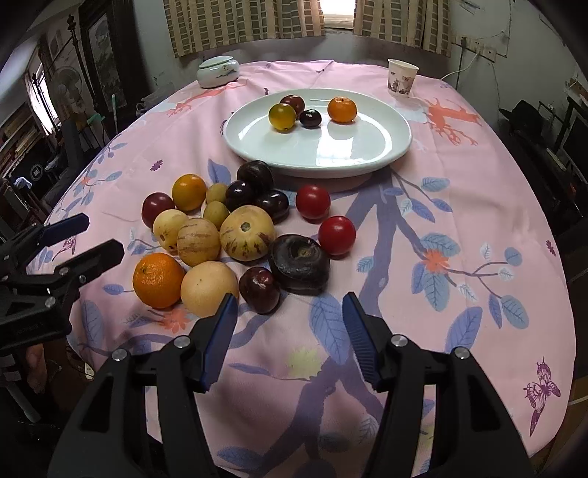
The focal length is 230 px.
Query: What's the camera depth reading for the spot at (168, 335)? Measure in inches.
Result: Roughly 5.4 inches.
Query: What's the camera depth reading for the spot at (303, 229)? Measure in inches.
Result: Roughly 8.1 inches.
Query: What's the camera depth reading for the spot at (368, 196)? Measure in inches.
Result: Roughly 8.8 inches.
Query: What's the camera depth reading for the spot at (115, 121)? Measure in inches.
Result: Roughly 46.3 inches.
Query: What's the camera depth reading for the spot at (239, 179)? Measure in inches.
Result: Roughly 8.4 inches.
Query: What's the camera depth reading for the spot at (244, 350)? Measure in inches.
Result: Roughly 5.6 inches.
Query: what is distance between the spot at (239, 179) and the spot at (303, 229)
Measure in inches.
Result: Somewhere around 3.1 inches.
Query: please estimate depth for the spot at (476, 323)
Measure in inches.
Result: Around 5.1 inches.
